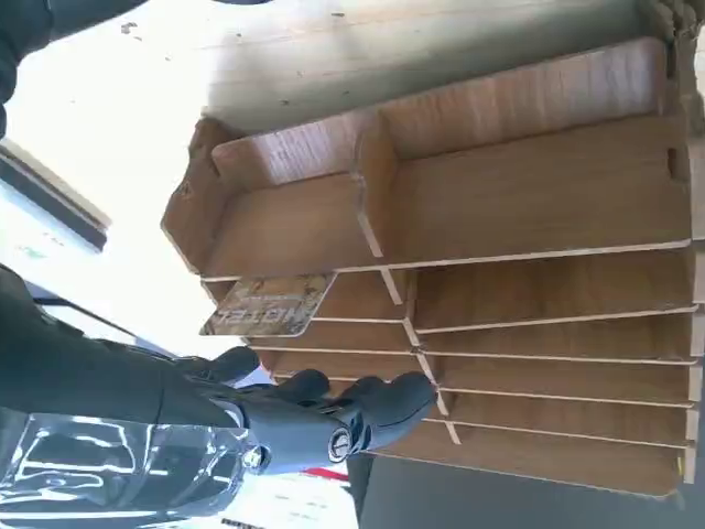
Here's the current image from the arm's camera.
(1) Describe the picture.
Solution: A dark robotic hand reaches toward a brown wooden organizer with several compartments on a light wooden surface, with a printed card at its left side.
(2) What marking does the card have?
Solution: It has large pale lettering on a mottled brown and beige background.
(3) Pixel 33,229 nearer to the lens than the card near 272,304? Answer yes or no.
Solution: No
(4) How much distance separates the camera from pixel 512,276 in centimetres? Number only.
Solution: 19.0
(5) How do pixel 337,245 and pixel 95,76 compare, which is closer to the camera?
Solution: pixel 337,245
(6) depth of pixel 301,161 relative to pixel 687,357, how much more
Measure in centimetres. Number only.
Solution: 5.2
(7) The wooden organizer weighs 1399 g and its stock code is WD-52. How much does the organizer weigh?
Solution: 1399 g
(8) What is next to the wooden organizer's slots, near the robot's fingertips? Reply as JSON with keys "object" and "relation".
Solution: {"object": "patterned card", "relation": "next to the organizer's slots"}
